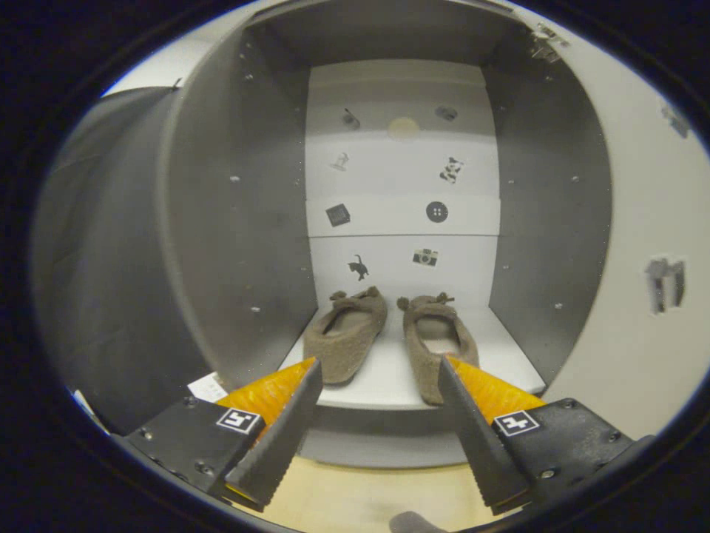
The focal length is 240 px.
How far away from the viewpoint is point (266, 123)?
9.47 inches

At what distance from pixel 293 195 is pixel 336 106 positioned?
0.216 metres

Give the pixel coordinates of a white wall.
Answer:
(646,244)

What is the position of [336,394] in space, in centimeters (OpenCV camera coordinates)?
(-2.4, 16.0, 22.6)

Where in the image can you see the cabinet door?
[666,218]

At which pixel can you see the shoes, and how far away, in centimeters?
[359,346], 24.8 centimeters

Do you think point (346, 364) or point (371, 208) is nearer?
point (346, 364)

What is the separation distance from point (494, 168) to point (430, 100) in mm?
186

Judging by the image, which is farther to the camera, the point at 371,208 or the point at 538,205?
the point at 371,208

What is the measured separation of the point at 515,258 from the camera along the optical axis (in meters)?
0.306

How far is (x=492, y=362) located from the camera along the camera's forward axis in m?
0.241

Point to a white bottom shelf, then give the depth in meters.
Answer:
(387, 381), 0.240 meters

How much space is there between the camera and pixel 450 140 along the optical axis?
32.9 cm

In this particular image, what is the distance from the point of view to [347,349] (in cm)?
23.9

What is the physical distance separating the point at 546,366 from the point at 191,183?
1.397 ft

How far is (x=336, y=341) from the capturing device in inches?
9.43

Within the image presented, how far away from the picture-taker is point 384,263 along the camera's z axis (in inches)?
16.04

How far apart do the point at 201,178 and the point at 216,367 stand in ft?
0.651

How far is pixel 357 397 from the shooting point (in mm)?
219

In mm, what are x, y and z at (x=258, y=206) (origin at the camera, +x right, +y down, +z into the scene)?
(-116, -82, 259)

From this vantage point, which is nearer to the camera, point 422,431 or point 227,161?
point 227,161

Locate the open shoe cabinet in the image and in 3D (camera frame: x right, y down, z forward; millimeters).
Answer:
(402, 223), at (78, -83, 384)
